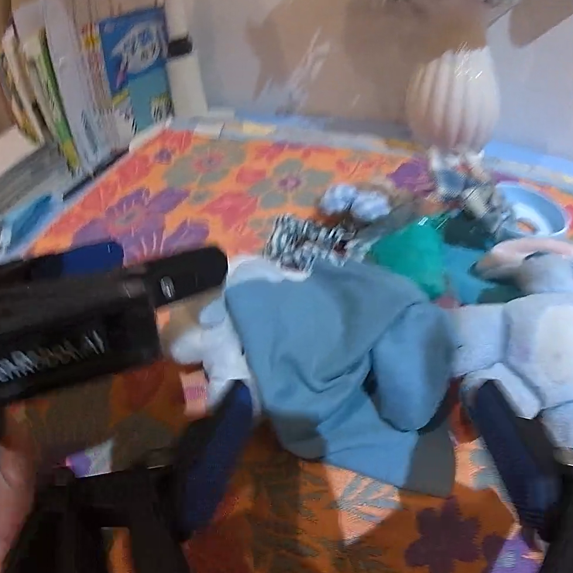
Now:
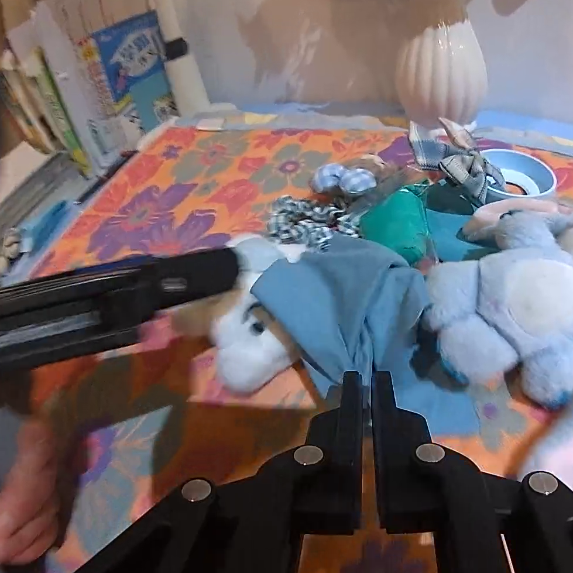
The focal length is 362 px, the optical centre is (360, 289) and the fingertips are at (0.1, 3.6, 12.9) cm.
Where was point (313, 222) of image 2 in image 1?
[318, 246]
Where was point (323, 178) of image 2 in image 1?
[334, 200]
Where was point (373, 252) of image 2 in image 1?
[391, 286]
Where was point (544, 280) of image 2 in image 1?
out of view
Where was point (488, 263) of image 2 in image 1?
[516, 308]
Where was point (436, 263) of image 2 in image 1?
[458, 303]
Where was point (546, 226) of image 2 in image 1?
[571, 271]
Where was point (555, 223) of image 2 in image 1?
out of view
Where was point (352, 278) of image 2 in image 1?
[365, 313]
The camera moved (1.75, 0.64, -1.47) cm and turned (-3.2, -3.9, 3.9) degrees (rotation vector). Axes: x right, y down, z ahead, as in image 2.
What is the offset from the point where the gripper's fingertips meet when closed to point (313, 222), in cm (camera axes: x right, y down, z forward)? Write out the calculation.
Match in image 1: (318, 246)
Lens distortion: small
Without the rotation = (318, 246) rotated by (3.2, 3.9, -3.9) degrees = (339, 228)
Disparity in x = 339 − 313 = 26 px
Pixels from centre = 339 − 360 = -21 px
Depth = (focal length × move right − pixels from centre × move ahead) ÷ disparity = (362 × 1.75 − (-21) × (-1.47)) ÷ 26 = (633.5 − 30.87) ÷ 26 = 602.63 ÷ 26 = 23.2 cm
Right of the camera = (x − centre x) × depth ÷ focal length = (313 − 360) × 23.2 ÷ 362 = -3.0 cm
Down from the camera = (y − centre y) × depth ÷ focal length = (222 − 289) × 23.2 ÷ 362 = -4.3 cm
Offset = (right, down, depth) − fingertips = (-3.0, -4.3, 23.2) − (0.1, 3.6, 12.9) = (-3.1, -7.9, 10.3) cm
Between the fingers? no
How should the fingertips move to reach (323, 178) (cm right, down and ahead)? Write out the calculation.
Match in image 1: (334, 200)
Lens distortion: small
Without the rotation = (334, 200) rotated by (3.2, 3.9, -3.9) degrees = (352, 180)
Disparity in x = 352 − 323 = 29 px
Pixels from centre = 352 − 360 = -8 px
Depth = (focal length × move right − pixels from centre × move ahead) ÷ disparity = (362 × 1.75 − (-8) × (-1.47)) ÷ 29 = (633.5 − 11.76) ÷ 29 = 621.74 ÷ 29 = 21.4 cm
Right of the camera ≈ -2.3 cm
Down from the camera ≈ -6.8 cm
Offset = (right, down, depth) − fingertips = (-2.3, -6.8, 21.4) − (0.1, 3.6, 12.9) = (-2.4, -10.4, 8.5) cm
Between the fingers? no
